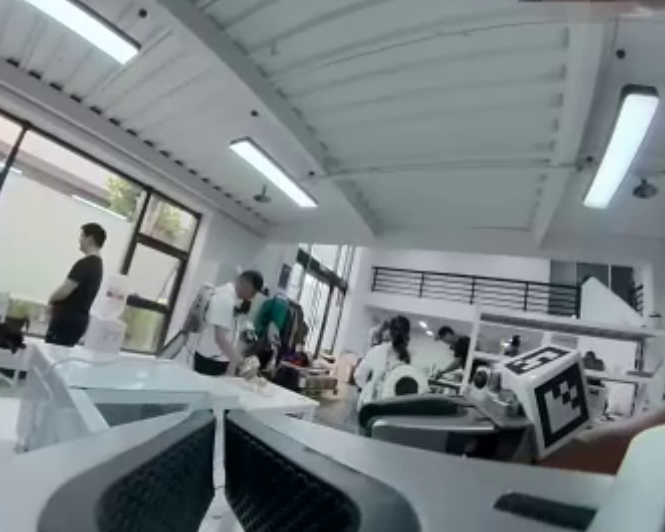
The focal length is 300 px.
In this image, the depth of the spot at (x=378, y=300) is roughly 6.39 m.
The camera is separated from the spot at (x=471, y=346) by 3.16 m.
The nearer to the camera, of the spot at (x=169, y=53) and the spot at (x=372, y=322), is the spot at (x=169, y=53).
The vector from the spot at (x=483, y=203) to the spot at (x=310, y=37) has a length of 2.65 m.
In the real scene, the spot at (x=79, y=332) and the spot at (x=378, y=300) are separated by 5.43 m, point to point.
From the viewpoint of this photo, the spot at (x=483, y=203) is 3.50 m away.
